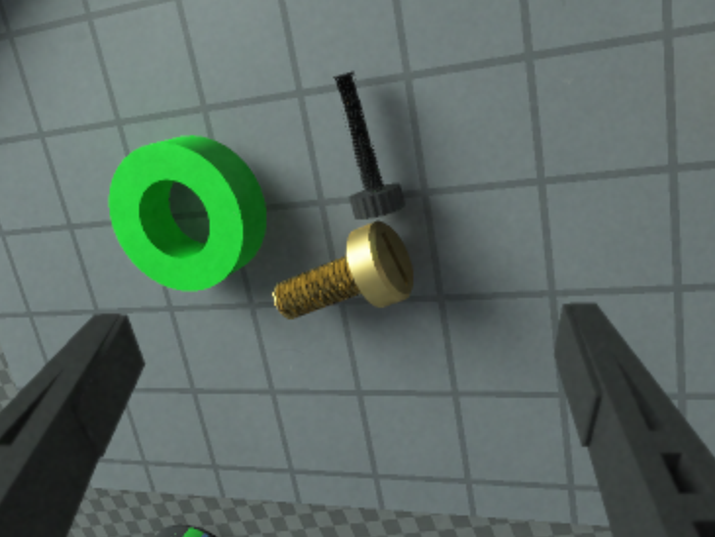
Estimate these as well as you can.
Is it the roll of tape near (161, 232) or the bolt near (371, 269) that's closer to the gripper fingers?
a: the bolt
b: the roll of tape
a
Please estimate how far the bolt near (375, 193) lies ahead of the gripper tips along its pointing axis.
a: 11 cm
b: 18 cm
a
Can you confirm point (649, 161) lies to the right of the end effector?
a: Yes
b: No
a
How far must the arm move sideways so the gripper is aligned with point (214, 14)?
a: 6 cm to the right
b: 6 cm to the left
b
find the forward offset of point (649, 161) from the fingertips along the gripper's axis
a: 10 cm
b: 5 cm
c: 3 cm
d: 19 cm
a
